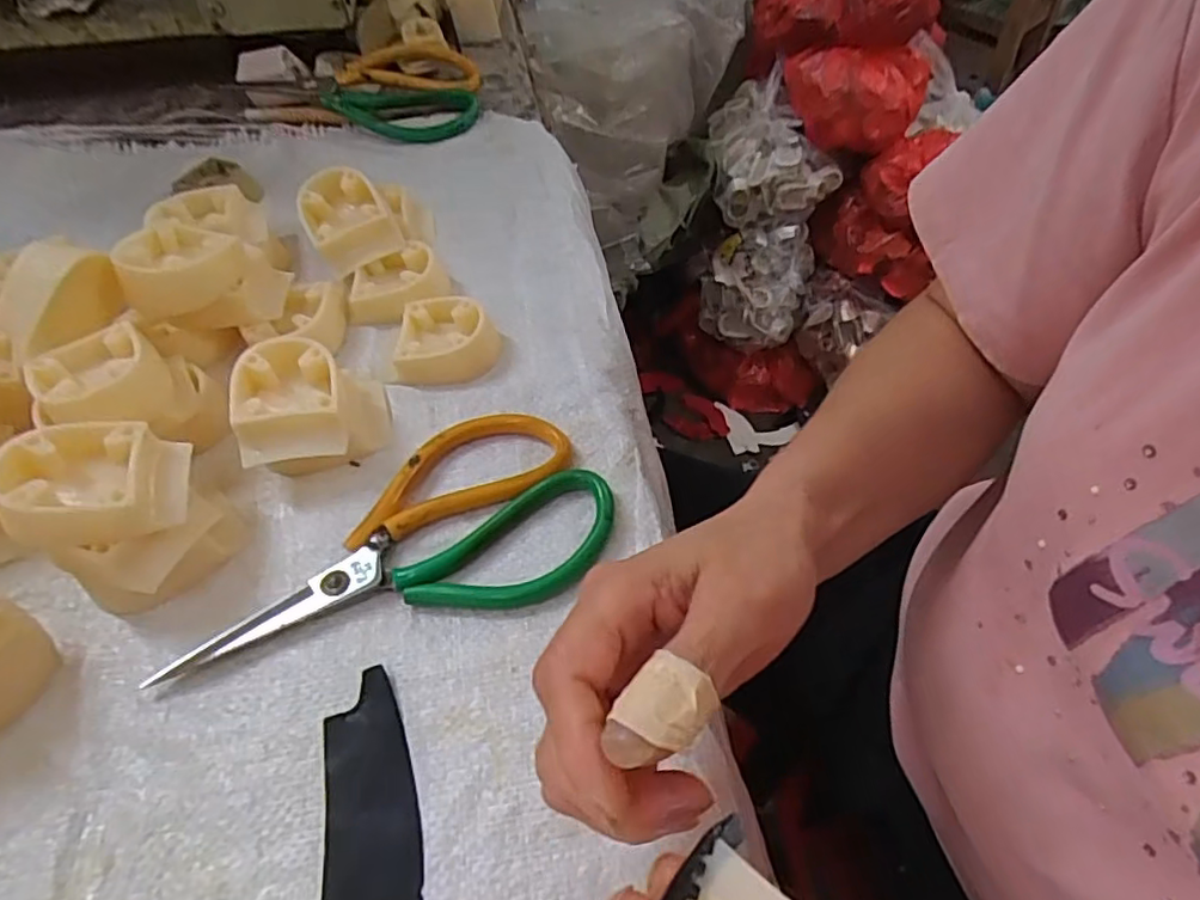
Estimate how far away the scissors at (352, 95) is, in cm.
52.0
